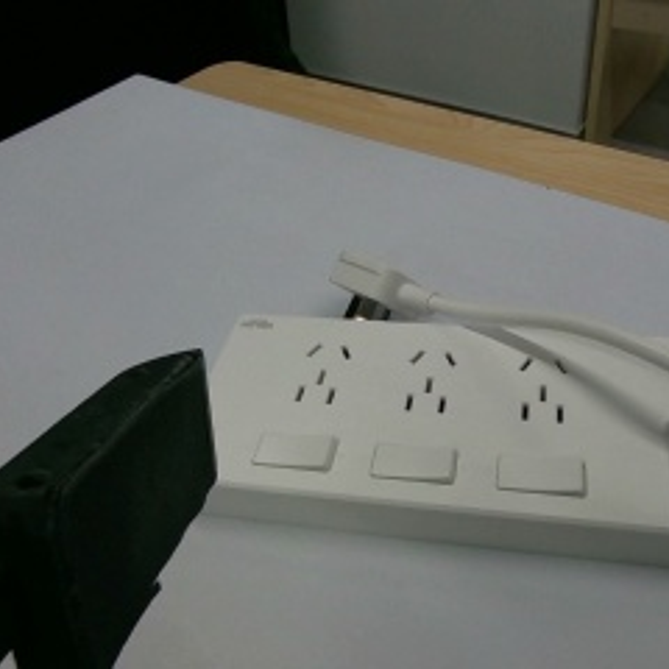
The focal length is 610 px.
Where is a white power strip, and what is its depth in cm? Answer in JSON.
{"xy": [500, 439], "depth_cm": 21.8}
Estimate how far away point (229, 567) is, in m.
0.22
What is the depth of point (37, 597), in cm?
6.1
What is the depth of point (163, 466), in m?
0.08
